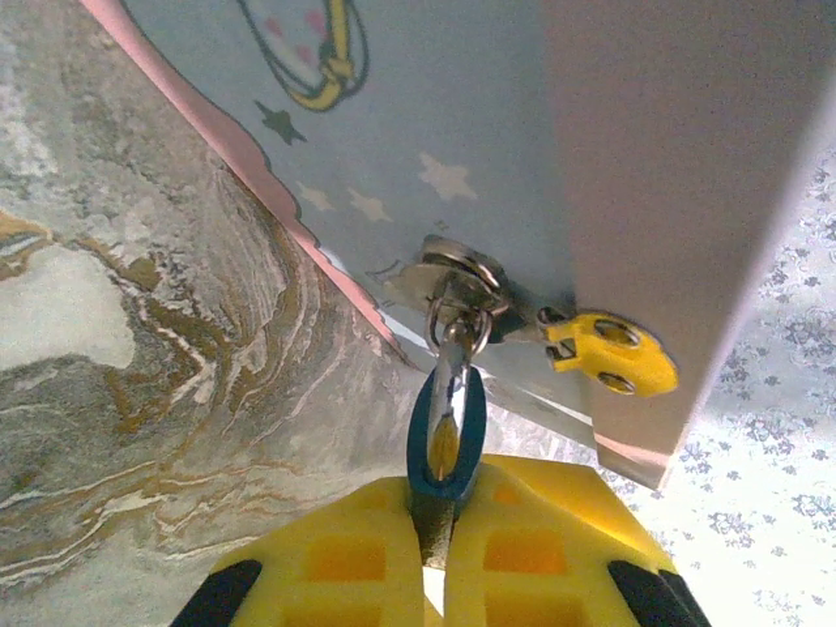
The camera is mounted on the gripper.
Q: In the hand cam, gripper up or down to aim squarely at the padlock seen at (460,276)?
A: Move the hand up.
Q: By how much, and which way, is the padlock seen at (460,276) off to the side of the gripper?
A: Looks like 0.4 centimetres right.
